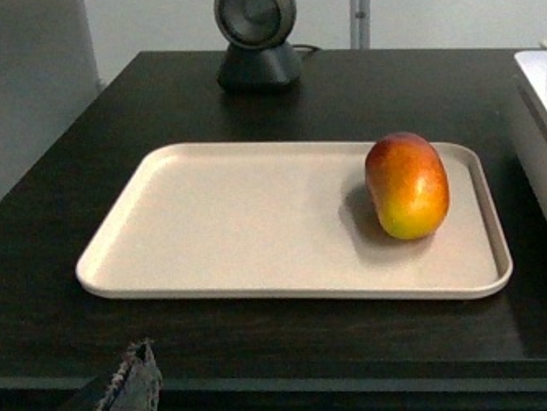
[request] For this image, is the camera closer to pixel <202, 115> or not, when compared with pixel <99, 290>? (Y/N)
[reply] N.
[request] For this image, is the camera closer to pixel <336, 297> or not, when compared with pixel <45, 182>? (Y/N)
[reply] Y.
[request] For this image, is the camera closer to pixel <280, 241> or not, when compared with pixel <159, 158>? (Y/N)
[reply] Y.
[request] Please tell me the depth of pixel <398, 121> as seen from the camera.
[reply] 26.3 inches.
[request] Tell me the distance between pixel <280, 241> and pixel <45, 182>.
[reply] 9.5 inches.
[request] I need the actual distance from pixel <398, 121> to pixel <99, 290>, not the on-screen one.
[reply] 13.9 inches.
